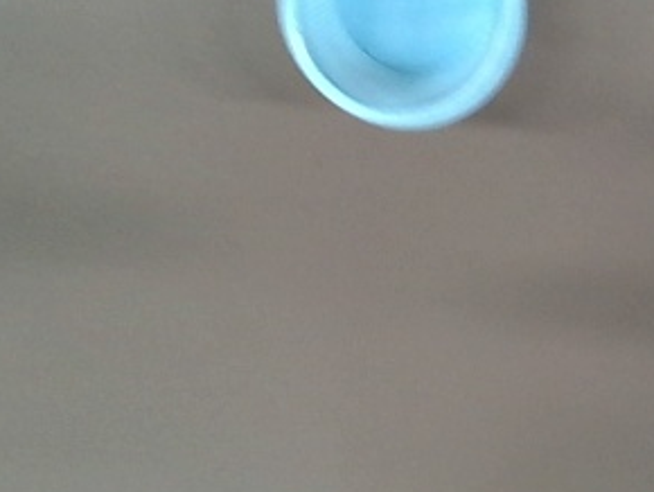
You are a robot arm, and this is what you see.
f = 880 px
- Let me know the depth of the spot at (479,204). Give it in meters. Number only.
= 0.45
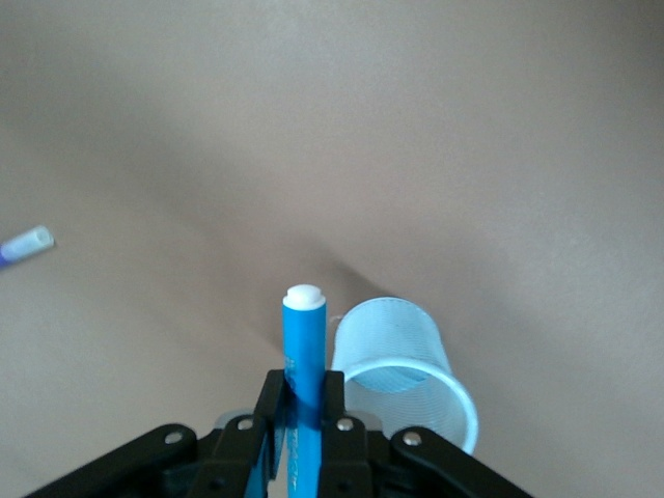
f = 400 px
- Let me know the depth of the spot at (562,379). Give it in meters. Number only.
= 0.31
